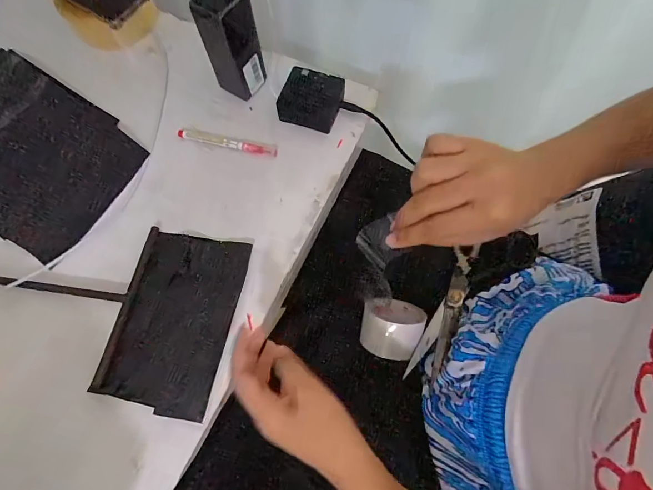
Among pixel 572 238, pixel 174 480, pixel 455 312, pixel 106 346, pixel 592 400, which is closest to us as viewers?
pixel 592 400

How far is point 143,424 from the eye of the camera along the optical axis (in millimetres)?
357

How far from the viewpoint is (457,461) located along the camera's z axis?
0.34m

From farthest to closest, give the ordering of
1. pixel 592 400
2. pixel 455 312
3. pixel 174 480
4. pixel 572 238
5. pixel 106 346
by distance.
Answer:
1. pixel 572 238
2. pixel 455 312
3. pixel 106 346
4. pixel 174 480
5. pixel 592 400

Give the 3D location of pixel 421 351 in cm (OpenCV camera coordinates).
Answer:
(11.5, 13.0, 42.4)

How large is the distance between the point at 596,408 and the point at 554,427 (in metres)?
0.03

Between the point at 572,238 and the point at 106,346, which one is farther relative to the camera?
the point at 572,238

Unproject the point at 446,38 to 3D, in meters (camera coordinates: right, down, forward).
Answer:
(0.271, -0.469, 0.790)

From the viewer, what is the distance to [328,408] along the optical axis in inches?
10.45

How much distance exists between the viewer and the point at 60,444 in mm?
351

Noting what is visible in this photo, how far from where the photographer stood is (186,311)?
395mm

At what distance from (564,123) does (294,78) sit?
0.47 metres

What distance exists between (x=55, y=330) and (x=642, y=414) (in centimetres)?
51.2

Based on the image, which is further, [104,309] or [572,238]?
[572,238]

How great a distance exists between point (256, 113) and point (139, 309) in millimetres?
297

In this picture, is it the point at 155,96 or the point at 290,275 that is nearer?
the point at 290,275

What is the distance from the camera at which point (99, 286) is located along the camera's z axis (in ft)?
1.32

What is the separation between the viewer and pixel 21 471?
0.34 m

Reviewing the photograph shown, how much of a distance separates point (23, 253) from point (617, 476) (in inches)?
22.98

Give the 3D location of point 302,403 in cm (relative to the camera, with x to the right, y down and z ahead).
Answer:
(-1.8, 11.9, 26.2)

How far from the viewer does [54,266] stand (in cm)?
42.4

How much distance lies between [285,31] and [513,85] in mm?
664

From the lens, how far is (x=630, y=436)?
18.4cm
